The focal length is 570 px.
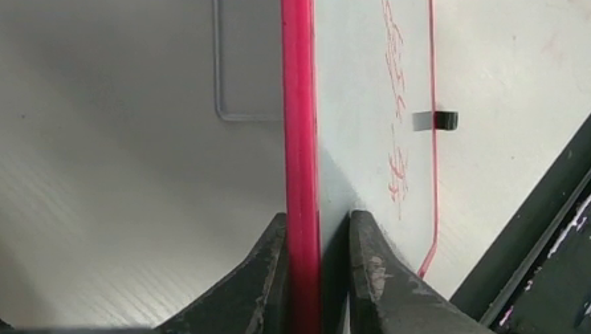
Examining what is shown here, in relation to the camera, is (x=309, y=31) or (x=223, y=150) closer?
(x=309, y=31)

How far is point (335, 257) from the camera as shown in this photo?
0.125 meters

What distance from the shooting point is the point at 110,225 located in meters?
0.339

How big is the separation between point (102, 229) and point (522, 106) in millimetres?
321

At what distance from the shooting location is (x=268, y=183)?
37.2 centimetres

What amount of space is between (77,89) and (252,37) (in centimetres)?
11.0

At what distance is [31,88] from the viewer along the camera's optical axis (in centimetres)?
32.6

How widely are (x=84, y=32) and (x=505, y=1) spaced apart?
1.012ft

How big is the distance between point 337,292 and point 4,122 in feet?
0.864

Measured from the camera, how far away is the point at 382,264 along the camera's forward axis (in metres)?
0.104

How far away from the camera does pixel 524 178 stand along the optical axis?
0.442 meters

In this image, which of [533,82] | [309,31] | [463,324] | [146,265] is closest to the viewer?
[463,324]

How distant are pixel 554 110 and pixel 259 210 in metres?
0.259

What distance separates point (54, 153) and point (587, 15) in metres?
0.424

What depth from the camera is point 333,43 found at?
0.425ft

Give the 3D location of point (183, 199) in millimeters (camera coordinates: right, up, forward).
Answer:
(-67, -20, 353)

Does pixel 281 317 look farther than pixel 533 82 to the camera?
No

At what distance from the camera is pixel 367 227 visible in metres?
0.127

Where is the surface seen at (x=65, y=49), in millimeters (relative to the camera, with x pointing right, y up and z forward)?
(-130, 67, 332)

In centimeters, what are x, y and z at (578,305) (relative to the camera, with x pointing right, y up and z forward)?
(23.2, -11.3, 45.5)

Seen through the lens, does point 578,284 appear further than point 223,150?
Yes

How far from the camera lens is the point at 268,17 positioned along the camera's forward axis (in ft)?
1.222

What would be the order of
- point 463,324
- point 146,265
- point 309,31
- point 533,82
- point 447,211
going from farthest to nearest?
1. point 533,82
2. point 447,211
3. point 146,265
4. point 309,31
5. point 463,324
